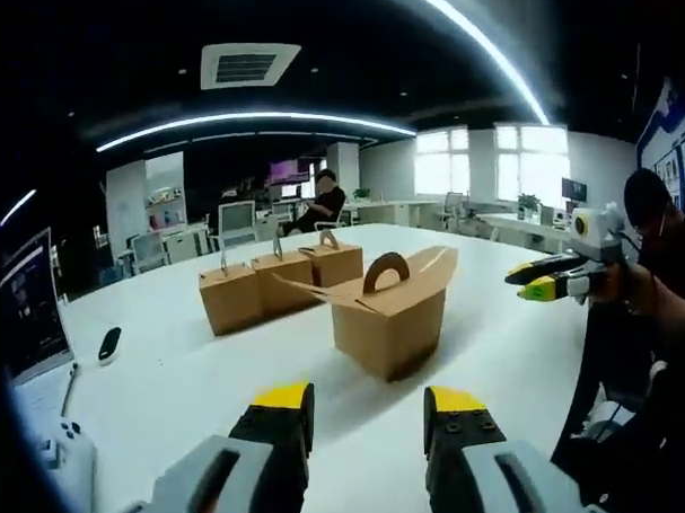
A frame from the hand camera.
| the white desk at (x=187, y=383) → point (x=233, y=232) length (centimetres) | 252 |
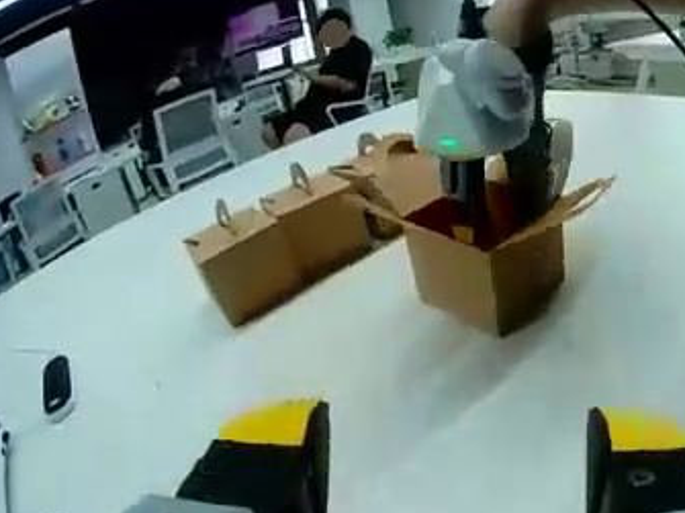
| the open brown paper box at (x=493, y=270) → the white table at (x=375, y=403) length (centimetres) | 13 |
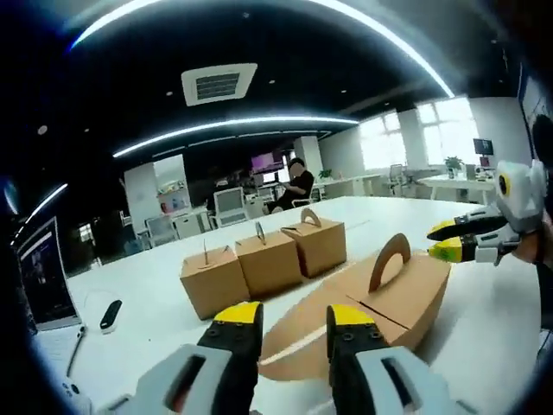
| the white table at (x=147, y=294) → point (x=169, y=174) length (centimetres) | 386 |
